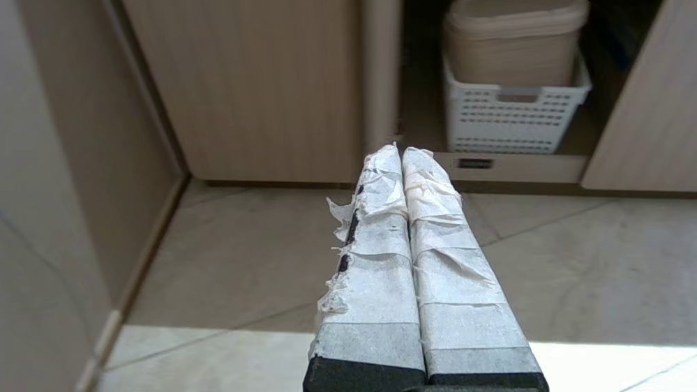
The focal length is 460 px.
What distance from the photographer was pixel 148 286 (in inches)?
34.72

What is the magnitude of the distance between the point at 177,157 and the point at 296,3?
48.5cm

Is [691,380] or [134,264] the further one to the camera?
[134,264]

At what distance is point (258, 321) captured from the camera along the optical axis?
2.690 ft

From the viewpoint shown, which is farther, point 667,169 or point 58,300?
point 667,169

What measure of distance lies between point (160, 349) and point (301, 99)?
50.6 centimetres

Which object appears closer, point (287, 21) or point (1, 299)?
point (1, 299)

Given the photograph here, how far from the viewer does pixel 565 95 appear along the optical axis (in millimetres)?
818

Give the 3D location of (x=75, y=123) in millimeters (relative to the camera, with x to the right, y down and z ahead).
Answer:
(-412, -110, 692)

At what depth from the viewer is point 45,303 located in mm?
644

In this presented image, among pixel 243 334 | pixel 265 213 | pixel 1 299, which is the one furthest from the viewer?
pixel 265 213

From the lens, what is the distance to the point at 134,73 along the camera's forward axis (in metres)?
0.850

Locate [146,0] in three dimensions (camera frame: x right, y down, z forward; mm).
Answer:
(-322, -313, 724)

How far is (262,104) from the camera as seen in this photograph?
0.856 metres

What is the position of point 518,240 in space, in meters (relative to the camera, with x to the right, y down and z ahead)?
(0.348, 0.092, 0.915)

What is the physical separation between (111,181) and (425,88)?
0.710m

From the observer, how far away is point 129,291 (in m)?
0.845

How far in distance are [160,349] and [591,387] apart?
72.0 cm

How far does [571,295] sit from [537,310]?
7.5 cm

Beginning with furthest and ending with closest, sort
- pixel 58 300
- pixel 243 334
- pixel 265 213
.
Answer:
pixel 265 213
pixel 243 334
pixel 58 300

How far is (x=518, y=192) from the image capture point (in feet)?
3.291

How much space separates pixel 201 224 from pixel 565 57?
2.601 ft

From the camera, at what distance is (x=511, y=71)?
813 mm
